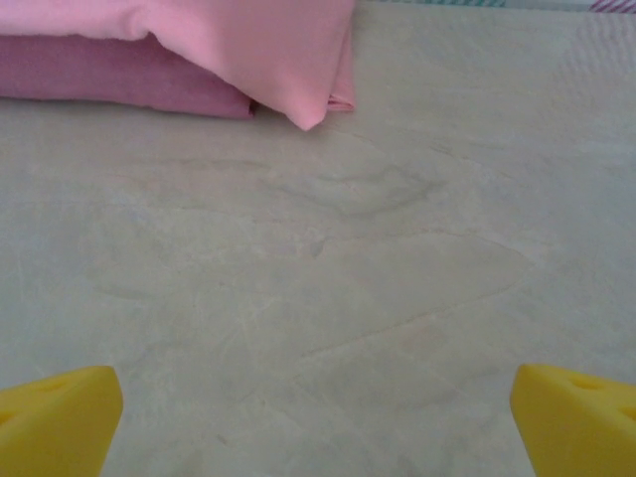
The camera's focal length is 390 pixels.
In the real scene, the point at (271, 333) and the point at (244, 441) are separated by 40 mm, point to point.
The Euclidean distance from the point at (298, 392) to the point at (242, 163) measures 127 mm.
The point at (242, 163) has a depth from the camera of 217 mm.
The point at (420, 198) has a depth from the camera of 207 mm.
